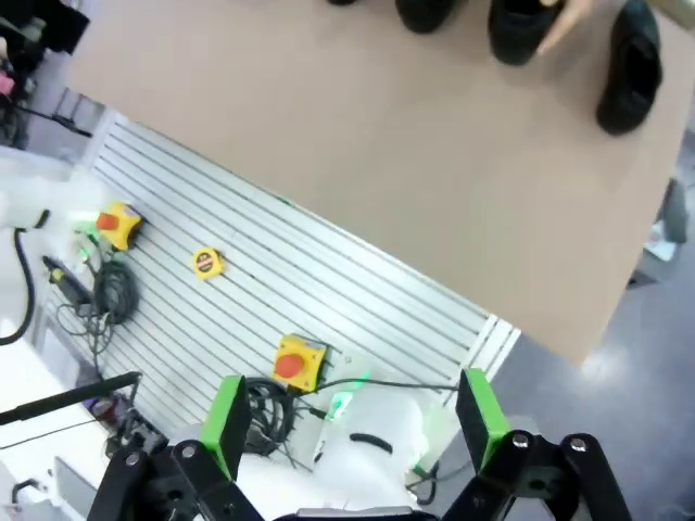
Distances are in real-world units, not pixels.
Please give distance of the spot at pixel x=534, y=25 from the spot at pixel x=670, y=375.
150.8 cm
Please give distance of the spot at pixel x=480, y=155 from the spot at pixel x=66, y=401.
69.6 cm
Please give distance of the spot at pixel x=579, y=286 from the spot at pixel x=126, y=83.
85.6 cm
